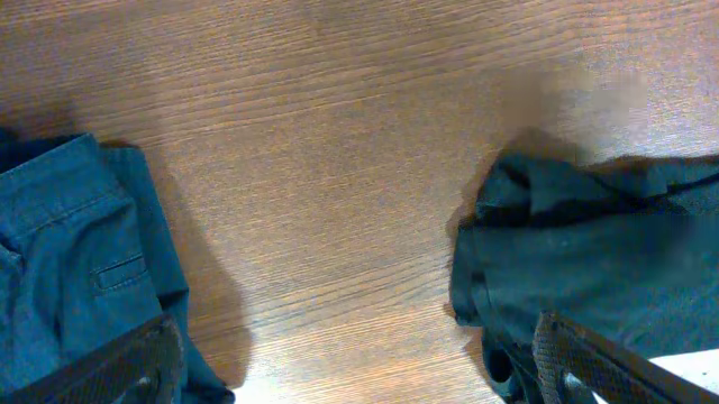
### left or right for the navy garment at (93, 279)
left

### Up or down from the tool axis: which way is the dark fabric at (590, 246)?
down

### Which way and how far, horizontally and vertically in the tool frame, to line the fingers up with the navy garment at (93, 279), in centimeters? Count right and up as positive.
-17.2, -7.6

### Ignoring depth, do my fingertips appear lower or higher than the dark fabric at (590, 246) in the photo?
Lower.

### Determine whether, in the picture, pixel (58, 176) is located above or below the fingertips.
Above.

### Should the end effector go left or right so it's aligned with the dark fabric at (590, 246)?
right

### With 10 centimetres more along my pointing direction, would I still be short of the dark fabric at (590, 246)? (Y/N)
Y.

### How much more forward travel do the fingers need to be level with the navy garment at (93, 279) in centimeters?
11.7

